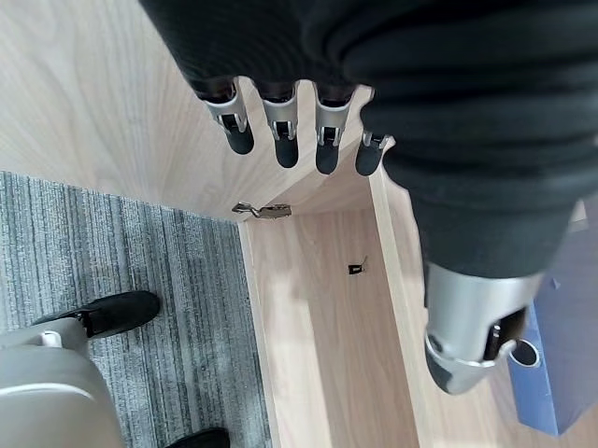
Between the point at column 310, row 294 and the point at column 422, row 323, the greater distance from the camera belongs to the point at column 310, row 294.
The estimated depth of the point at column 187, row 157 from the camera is 31.0 centimeters.
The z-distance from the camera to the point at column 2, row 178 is 46.9 centimeters.
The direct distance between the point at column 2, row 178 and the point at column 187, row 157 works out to 40.0 centimeters.
